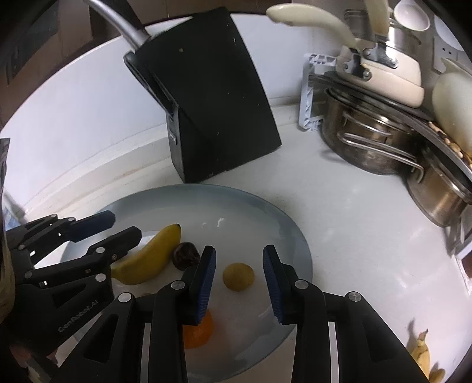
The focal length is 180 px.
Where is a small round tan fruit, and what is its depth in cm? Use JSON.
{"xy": [238, 275], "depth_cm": 14.4}
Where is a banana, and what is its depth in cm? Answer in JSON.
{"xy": [140, 267], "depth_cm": 14.6}
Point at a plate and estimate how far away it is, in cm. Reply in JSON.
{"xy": [235, 221], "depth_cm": 20.1}
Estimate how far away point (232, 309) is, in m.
0.142
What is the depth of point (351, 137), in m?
0.201
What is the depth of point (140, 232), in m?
0.140
